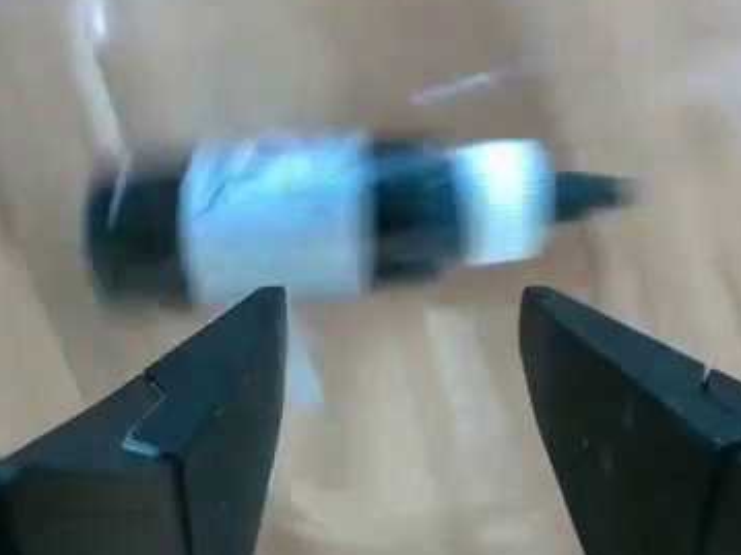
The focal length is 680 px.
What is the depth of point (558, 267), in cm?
18.2
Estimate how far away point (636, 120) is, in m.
0.179
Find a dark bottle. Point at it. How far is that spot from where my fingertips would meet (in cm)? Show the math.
Where the fingertips would meet: pixel (420, 326), depth ≈ 10.9 cm
Dark bottle: pixel (337, 215), depth ≈ 14.5 cm
Ahead = object depth - fingertip depth = 14.5 - 10.9 = 3.6 cm
Right of the fingertips ≈ -1.4 cm
Down from the fingertips ≈ -1.8 cm
Total distance = √(ahead² + right² + down²) = √(3.6² + (-1.4)² + (-1.8)²) = 4.3 cm
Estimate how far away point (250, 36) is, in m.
0.176
